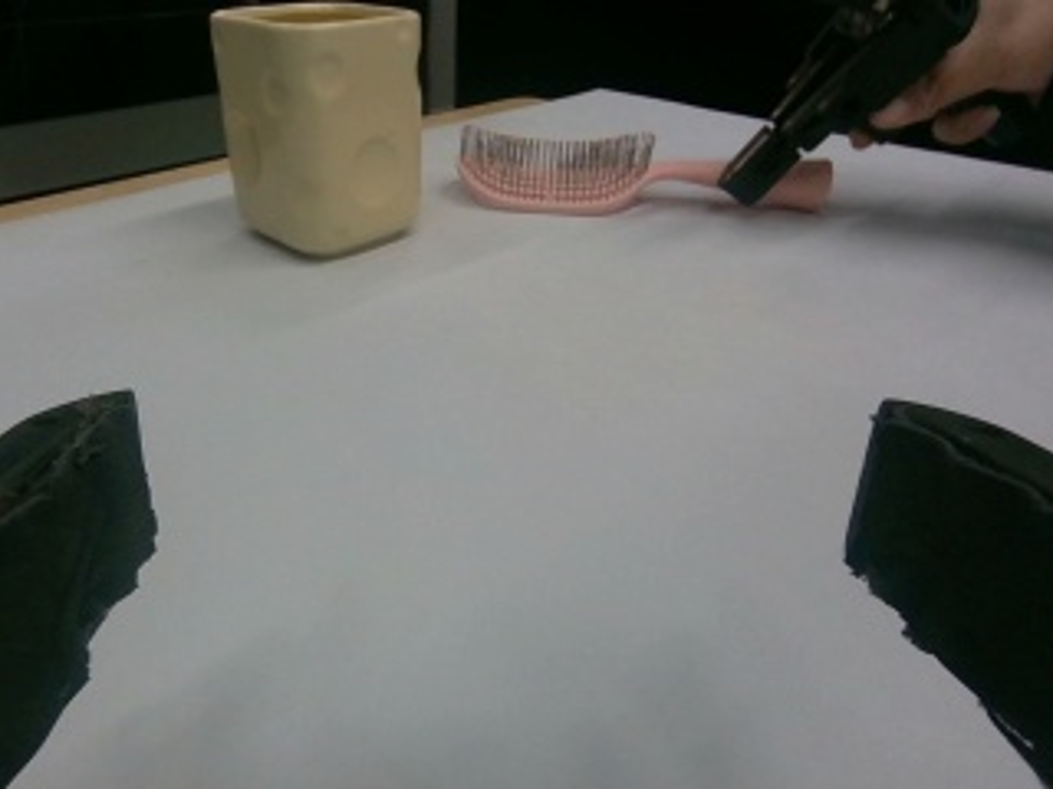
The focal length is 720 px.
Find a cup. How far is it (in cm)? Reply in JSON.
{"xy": [320, 126], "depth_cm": 32.6}
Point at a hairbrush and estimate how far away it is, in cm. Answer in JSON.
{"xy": [557, 166], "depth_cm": 42.6}
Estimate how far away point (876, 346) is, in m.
0.301
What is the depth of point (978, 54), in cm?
34.5
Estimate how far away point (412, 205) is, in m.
0.387
